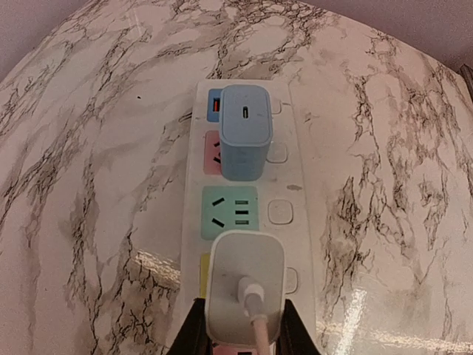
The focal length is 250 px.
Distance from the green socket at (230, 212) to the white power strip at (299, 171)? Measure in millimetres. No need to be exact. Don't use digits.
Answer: Fifty-four millimetres.
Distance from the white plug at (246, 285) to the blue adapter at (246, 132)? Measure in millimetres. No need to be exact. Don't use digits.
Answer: Seventy-five millimetres.
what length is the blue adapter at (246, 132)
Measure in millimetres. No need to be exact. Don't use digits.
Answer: Fifty-eight millimetres.
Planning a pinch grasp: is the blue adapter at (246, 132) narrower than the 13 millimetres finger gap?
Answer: No.
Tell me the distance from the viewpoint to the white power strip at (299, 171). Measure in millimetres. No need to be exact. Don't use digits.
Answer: One hundred sixty-three millimetres.
